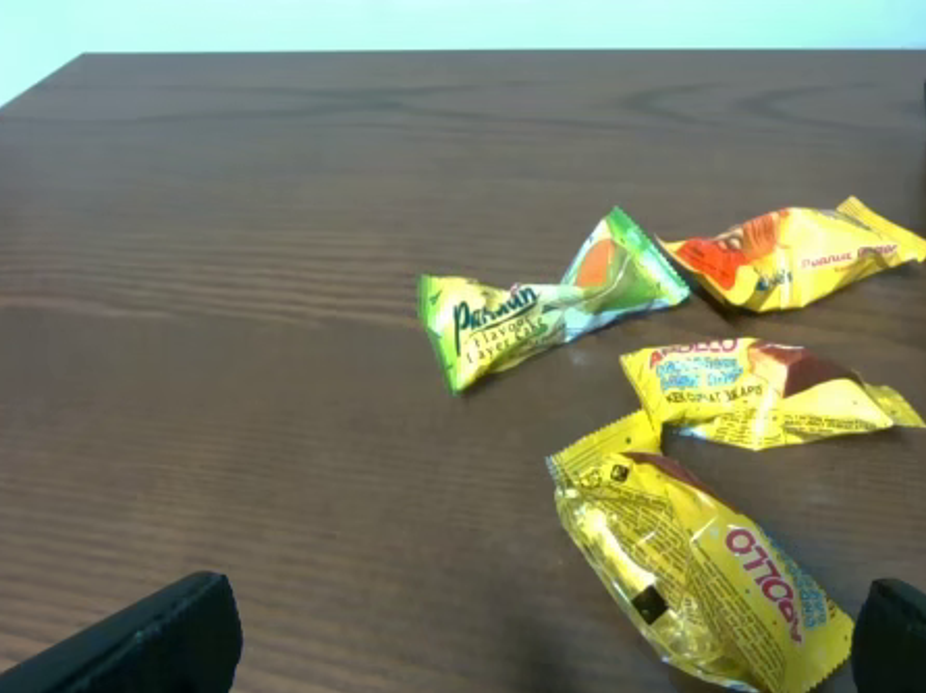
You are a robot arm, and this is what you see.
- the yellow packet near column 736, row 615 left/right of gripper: Right
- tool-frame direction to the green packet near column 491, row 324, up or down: Down
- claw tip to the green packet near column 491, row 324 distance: 8.1 inches
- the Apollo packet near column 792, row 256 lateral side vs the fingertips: Right
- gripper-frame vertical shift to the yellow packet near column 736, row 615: Down: 3.1 inches
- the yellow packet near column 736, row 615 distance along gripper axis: 3.0 inches
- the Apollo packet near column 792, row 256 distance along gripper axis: 9.2 inches
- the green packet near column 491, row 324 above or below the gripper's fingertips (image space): Above
